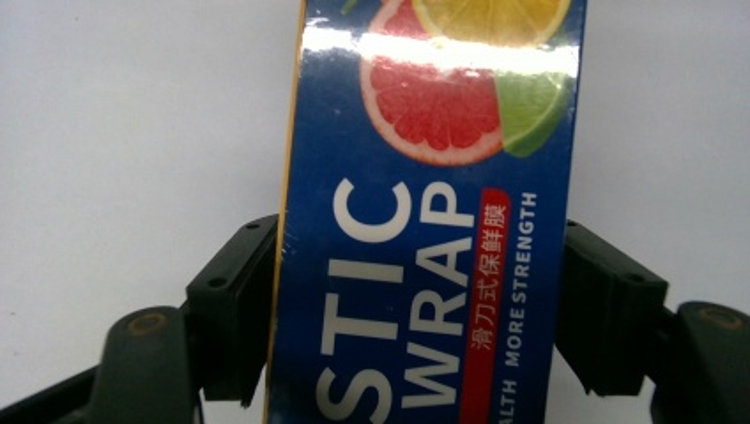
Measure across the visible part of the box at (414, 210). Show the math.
True size ≈ 4.4 cm
Opposite edges: (283, 198), (564, 225)
Size in the image = √((564 − 283)² + (225 − 198)²) = 282 px
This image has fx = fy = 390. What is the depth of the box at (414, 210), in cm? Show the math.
Distance from the camera = focal length × true size / size in the image = 390 × 4.4 / 282 = 6.1 cm
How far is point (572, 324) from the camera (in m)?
0.076
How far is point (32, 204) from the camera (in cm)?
13.0
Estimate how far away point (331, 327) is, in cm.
6.8
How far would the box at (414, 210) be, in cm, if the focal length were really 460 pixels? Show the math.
Distance from the camera = focal length × true size / size in the image = 460 × 4.4 / 282 = 7.2 cm
